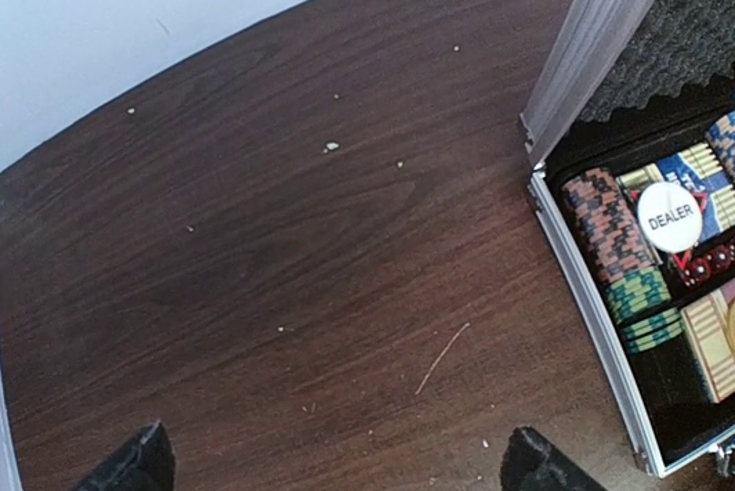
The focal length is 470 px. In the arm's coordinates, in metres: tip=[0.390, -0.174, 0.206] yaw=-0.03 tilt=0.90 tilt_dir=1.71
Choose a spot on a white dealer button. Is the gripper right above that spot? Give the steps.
White dealer button: at (669, 210)
Going straight down, the gripper lands at: (403, 438)
Gap right in the picture ≈ 0.182 m
Gap up in the picture ≈ 0.117 m
Picture right, in the arm's axes = (cos(yaw), sin(yaw)) = (cos(-0.03), sin(-0.03)) = (1.000, -0.030)
Picture up, in the arm's axes = (-sin(yaw), cos(yaw)) = (0.030, 1.000)
Move = gap right × picture right + gap up × picture up = 0.182 × (1.000, -0.030) + 0.117 × (0.030, 1.000) = (0.186, 0.112) m
Target = tip + move = (0.390, -0.174) + (0.186, 0.112) = (0.576, -0.062) m
Distance to move = √(0.186² + 0.112²) = 0.217 m
Lined up (within 0.02 m)? 0.217 ≥ 0.02, so no
